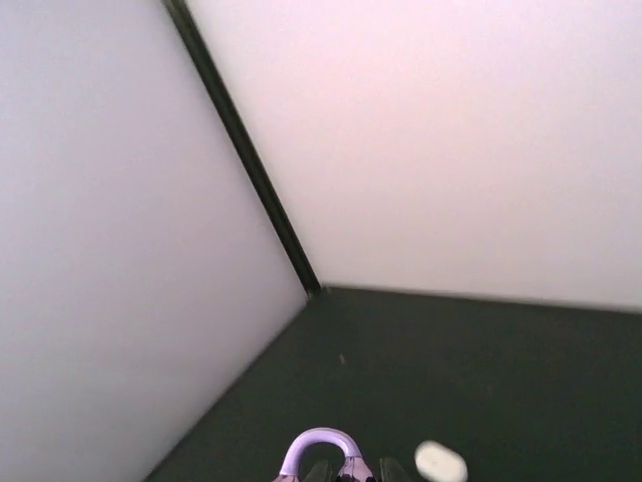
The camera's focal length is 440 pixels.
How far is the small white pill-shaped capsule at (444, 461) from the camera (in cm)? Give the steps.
Real size ≈ 5.8 cm
Opposite edges: (415, 461), (463, 461)
Size in the image = 463 - 415 = 48 px
Depth = focal length · real size / size in the image = 440 · 5.8 / 48 = 53.2 cm
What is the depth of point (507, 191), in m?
0.657
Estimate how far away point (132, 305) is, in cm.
75.3
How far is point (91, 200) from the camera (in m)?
0.699
